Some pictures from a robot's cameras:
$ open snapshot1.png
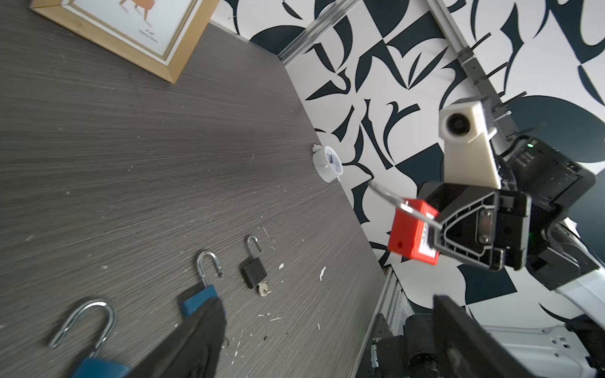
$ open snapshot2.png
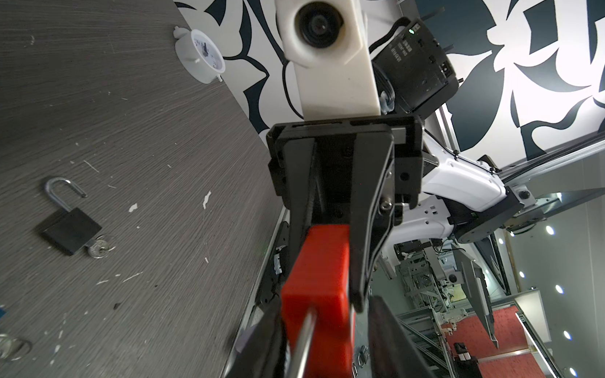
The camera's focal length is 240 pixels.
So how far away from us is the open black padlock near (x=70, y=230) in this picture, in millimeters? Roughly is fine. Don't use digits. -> Two hundred forty-two millimetres.
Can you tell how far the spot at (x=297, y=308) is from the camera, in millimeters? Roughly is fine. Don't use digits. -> Seventy-eight millimetres.
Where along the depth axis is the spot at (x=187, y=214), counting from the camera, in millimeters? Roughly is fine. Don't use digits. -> Three hundred sixty-eight millimetres.
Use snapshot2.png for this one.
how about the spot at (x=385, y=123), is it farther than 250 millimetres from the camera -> No.
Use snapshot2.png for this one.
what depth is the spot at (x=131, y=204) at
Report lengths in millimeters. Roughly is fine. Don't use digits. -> Three hundred seven millimetres.
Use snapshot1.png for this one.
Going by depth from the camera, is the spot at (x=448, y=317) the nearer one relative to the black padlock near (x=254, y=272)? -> Yes.
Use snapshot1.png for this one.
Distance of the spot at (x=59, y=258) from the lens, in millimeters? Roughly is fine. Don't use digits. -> Two hundred twenty-two millimetres.
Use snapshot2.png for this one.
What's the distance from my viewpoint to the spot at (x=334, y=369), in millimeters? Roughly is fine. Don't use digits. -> Eighty-two millimetres.
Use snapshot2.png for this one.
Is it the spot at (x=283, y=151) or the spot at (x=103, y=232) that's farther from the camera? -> The spot at (x=103, y=232).
